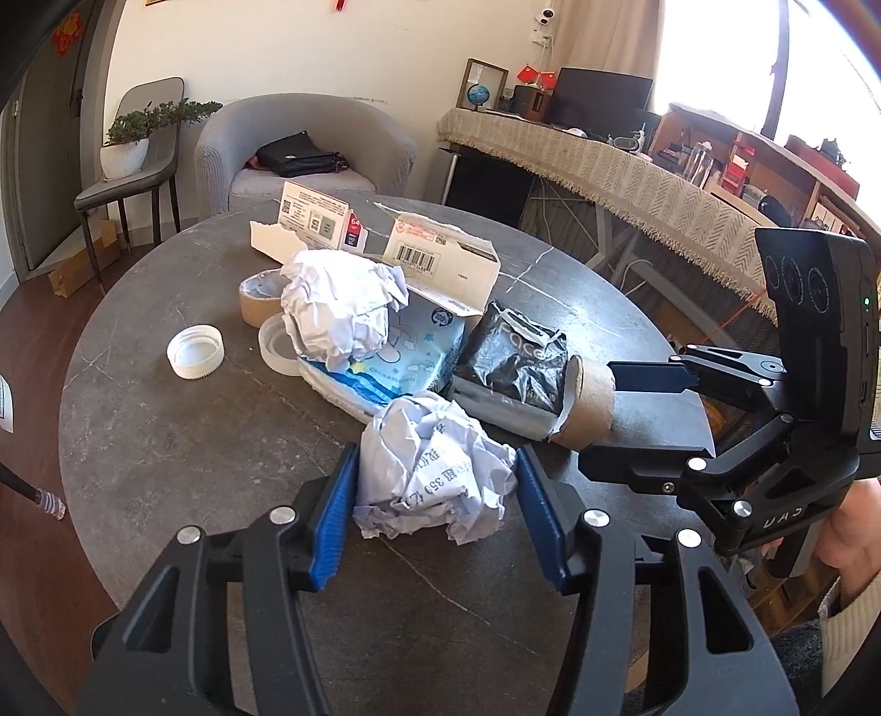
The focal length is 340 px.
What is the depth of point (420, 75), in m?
1.166
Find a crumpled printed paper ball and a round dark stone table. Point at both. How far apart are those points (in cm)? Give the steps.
Crumpled printed paper ball: at (435, 474), depth ≈ 9.2 cm
Round dark stone table: at (166, 441), depth ≈ 10.7 cm
Offset in the image plane ≈ 11.4 cm
Depth offset = 10.7 - 9.2 = 1.5 cm
Straight-line distance = √(offset in the image plane² + depth offset²) = √(11.4² + 1.5²) = 11.5 cm
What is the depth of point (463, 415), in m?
0.118
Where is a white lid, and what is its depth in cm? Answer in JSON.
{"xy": [196, 351], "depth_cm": 14.0}
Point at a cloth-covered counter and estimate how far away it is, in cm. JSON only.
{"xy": [606, 166], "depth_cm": 74.2}
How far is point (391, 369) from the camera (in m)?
0.150
